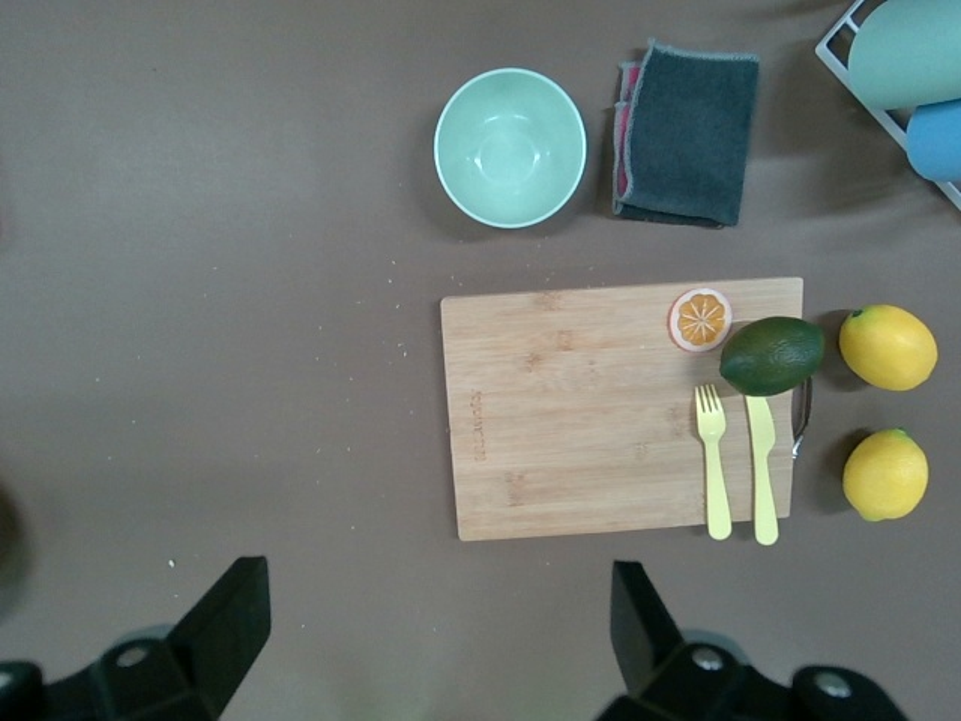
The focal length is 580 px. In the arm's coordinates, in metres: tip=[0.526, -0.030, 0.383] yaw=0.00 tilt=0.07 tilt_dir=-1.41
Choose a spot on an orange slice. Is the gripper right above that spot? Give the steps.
Orange slice: at (698, 322)
Where the gripper would land: (463, 353)
Offset right in the picture ≈ 0.214 m
Offset up in the picture ≈ 0.027 m
Picture right, in the arm's axes = (cos(yaw), sin(yaw)) = (cos(0.00), sin(0.00)) = (1.000, 0.000)
Picture up, in the arm's axes = (-sin(yaw), cos(yaw)) = (0.000, 1.000)
Move = offset right * picture right + offset up * picture up = 0.214 * (1.000, 0.000) + 0.027 * (0.000, 1.000) = (0.214, 0.027) m
Goal = tip + move = (0.526, -0.030) + (0.214, 0.027) = (0.740, -0.003) m
Length of the move = sqrt(0.214^2 + 0.027^2) = 0.216 m
Lined up (within 0.02 m)? 0.216 >= 0.02, so no
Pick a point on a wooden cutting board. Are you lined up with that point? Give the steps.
Wooden cutting board: at (572, 383)
Where the gripper would land: (463, 353)
Offset right in the picture ≈ 0.101 m
Offset up in the picture ≈ -0.030 m
Picture right, in the arm's axes = (cos(yaw), sin(yaw)) = (cos(0.00), sin(0.00)) = (1.000, 0.000)
Picture up, in the arm's axes = (-sin(yaw), cos(yaw)) = (0.000, 1.000)
Move = offset right * picture right + offset up * picture up = 0.101 * (1.000, 0.000) + (-0.030) * (0.000, 1.000) = (0.101, -0.030) m
Goal = tip + move = (0.526, -0.030) + (0.101, -0.030) = (0.627, -0.060) m
Length of the move = sqrt(0.101^2 + (-0.030)^2) = 0.105 m
Lined up (within 0.02 m)? 0.105 >= 0.02, so no
